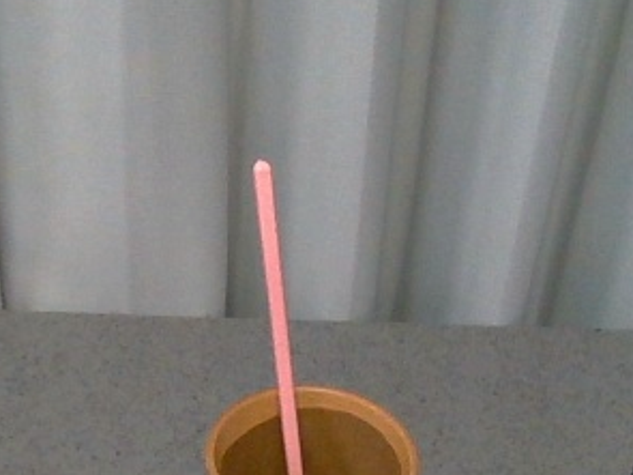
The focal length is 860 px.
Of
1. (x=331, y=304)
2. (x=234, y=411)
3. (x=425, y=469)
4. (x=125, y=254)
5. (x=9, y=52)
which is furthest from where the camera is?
(x=331, y=304)

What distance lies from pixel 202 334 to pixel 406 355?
0.145 meters

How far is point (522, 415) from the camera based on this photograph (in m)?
0.565

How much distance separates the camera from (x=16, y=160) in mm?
591

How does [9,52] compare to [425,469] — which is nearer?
[425,469]

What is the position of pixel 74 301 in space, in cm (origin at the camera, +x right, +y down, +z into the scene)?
(-18.5, 4.9, 63.3)

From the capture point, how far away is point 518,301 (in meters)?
0.664

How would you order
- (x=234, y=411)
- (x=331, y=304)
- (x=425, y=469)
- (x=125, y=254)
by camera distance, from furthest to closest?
(x=331, y=304), (x=125, y=254), (x=425, y=469), (x=234, y=411)

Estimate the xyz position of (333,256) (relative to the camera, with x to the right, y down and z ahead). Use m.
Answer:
(0.011, 0.015, 0.629)

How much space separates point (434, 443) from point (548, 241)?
0.678 ft

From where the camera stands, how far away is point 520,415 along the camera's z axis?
0.565 m

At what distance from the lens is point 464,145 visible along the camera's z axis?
24.97 inches

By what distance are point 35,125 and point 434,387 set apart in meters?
0.325

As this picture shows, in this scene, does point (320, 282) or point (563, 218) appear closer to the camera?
point (320, 282)

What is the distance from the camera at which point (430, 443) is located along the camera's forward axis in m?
0.532

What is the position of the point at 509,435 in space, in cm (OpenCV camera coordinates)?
(11.8, 12.3, 54.6)

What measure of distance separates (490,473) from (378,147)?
0.731 ft

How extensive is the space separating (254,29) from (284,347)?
294 millimetres

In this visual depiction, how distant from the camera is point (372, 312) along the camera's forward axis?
67.1 centimetres

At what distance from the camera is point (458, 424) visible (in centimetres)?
55.0

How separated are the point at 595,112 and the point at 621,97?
0.019 meters

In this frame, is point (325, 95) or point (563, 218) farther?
point (563, 218)

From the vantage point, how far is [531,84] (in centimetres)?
58.4
